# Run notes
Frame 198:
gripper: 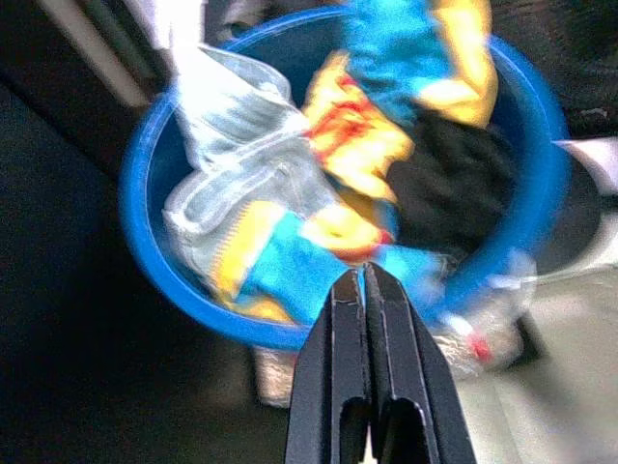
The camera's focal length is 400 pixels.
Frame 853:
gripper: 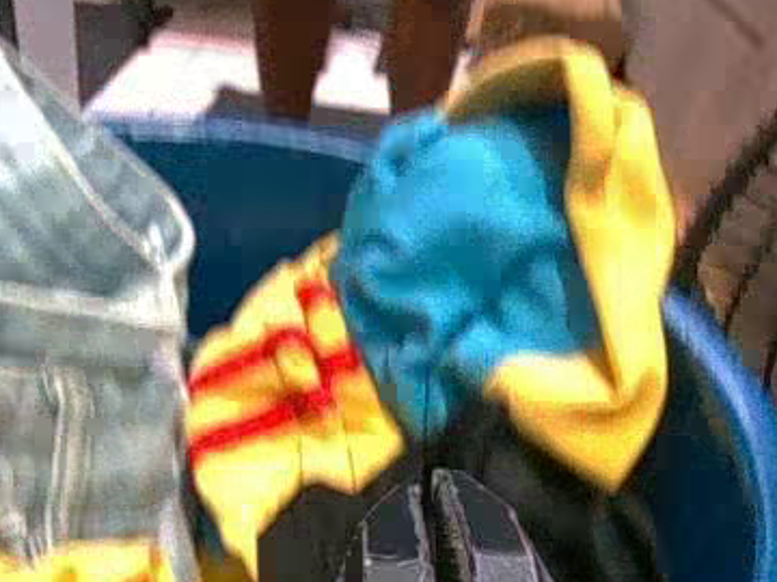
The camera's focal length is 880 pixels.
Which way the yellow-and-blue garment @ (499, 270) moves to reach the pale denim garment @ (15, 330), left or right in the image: left.
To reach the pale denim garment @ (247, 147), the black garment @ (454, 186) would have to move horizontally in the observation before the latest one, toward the left.
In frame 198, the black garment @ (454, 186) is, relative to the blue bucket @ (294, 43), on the right.
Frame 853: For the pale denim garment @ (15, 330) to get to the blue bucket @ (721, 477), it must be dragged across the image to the right.
